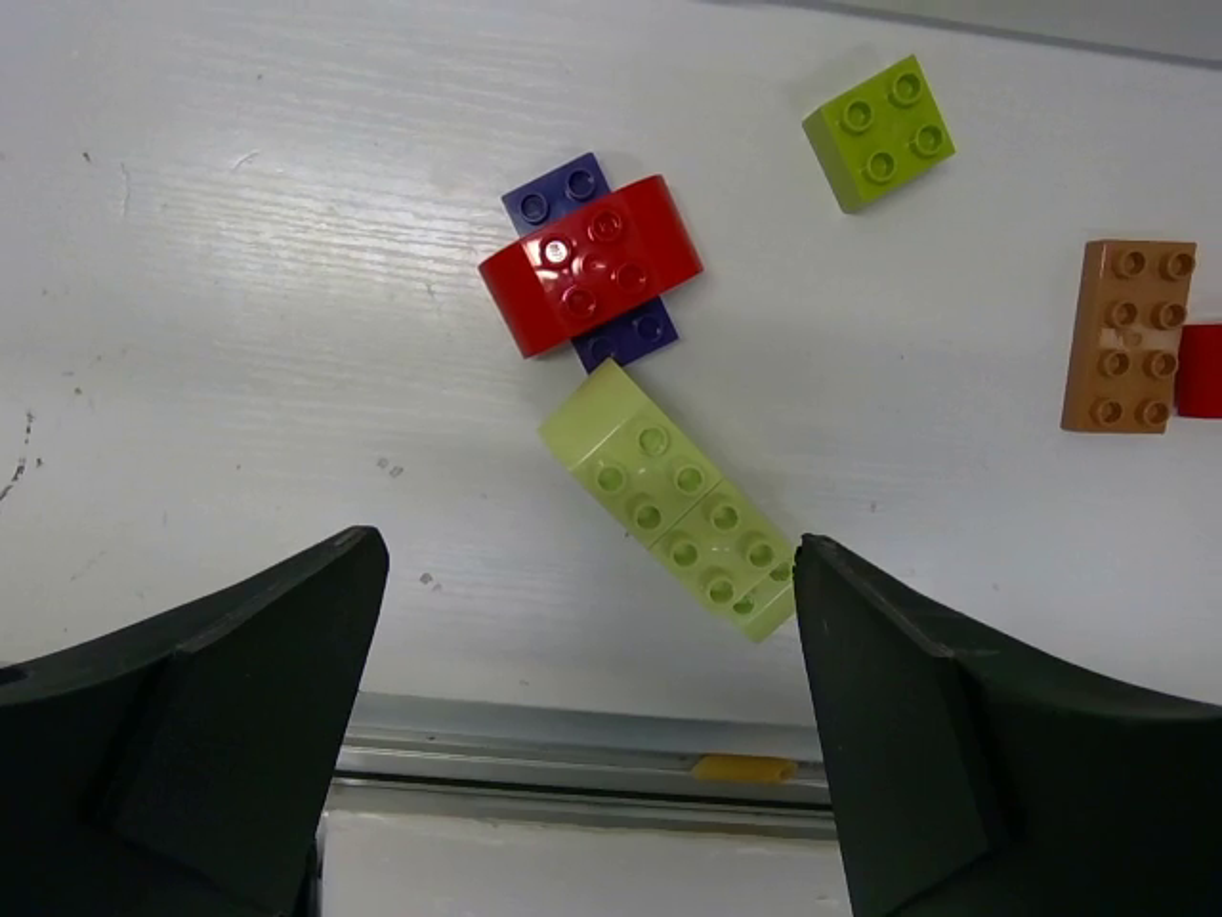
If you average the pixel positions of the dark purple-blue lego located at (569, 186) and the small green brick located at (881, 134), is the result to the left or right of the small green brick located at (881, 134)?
Left.
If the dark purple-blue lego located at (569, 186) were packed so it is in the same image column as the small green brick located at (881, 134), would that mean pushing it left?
No.
